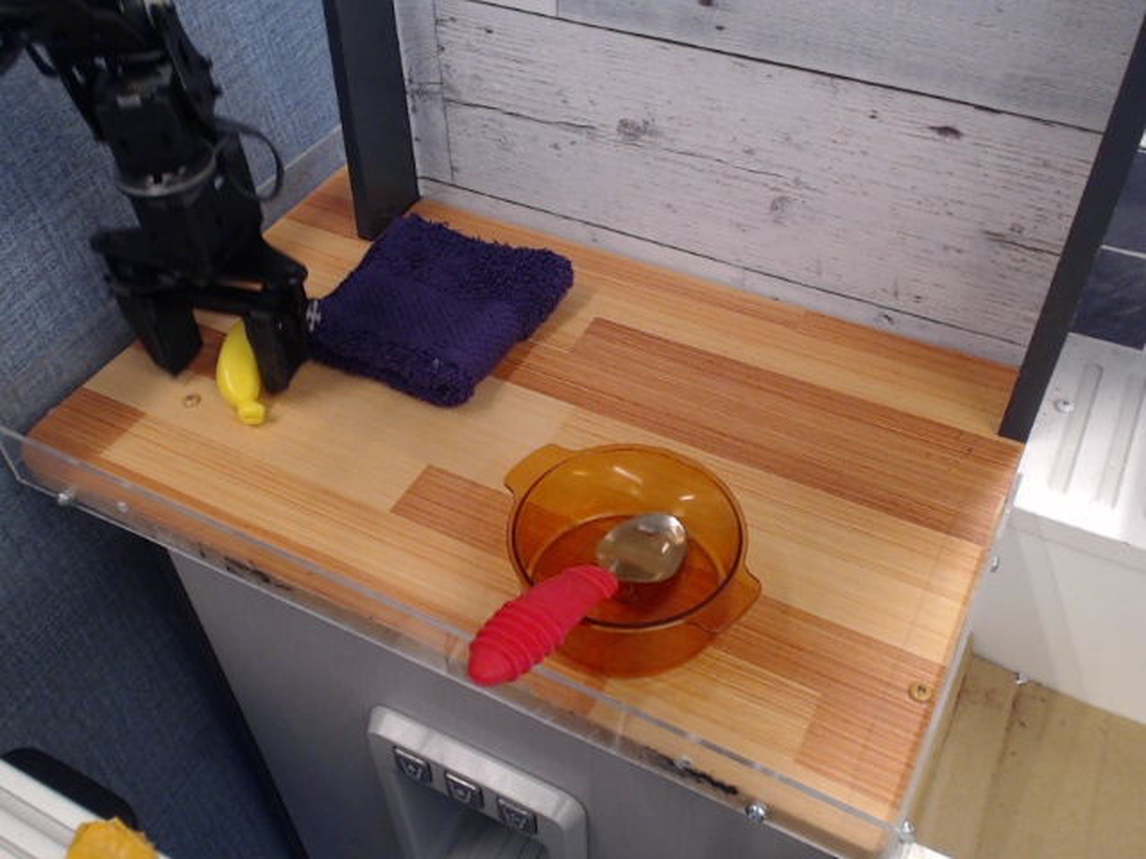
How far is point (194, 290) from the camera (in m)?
0.476
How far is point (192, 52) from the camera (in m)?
0.412
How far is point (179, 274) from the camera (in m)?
0.455
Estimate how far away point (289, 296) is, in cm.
46.7
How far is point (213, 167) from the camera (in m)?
0.433
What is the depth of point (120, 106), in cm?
40.2
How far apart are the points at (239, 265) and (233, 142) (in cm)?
5.1
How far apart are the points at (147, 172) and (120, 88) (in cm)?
3.2
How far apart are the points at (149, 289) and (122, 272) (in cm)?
1.3
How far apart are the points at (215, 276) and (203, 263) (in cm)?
0.7
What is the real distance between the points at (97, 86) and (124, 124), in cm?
1.7
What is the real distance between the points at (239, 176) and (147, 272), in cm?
6.5
